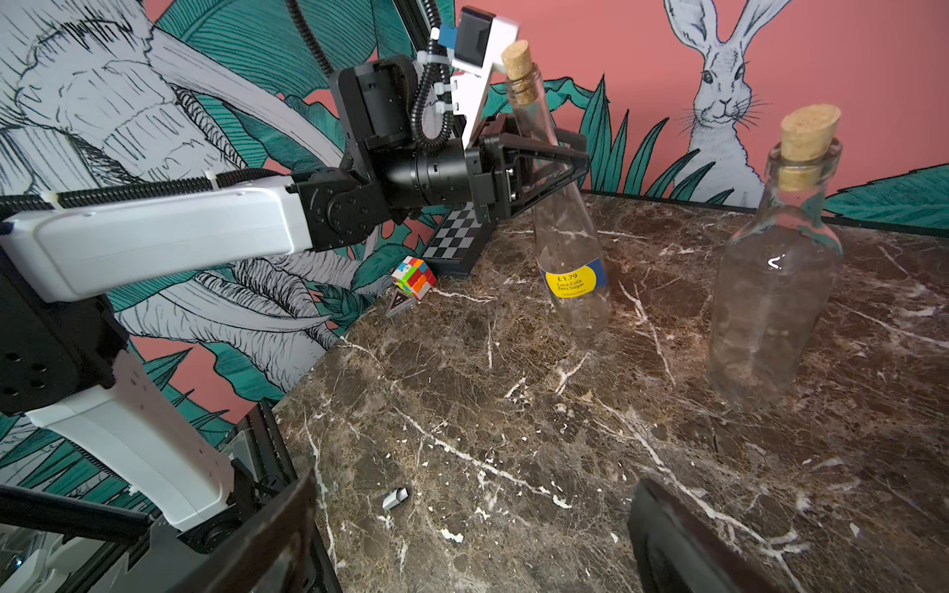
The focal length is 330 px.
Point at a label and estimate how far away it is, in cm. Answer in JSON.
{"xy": [571, 285], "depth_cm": 36.8}
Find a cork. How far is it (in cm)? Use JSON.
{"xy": [808, 128], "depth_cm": 17.0}
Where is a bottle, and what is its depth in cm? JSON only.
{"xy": [779, 264], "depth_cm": 21.3}
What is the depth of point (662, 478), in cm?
33.8
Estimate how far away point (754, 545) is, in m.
0.28
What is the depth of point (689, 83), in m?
0.45
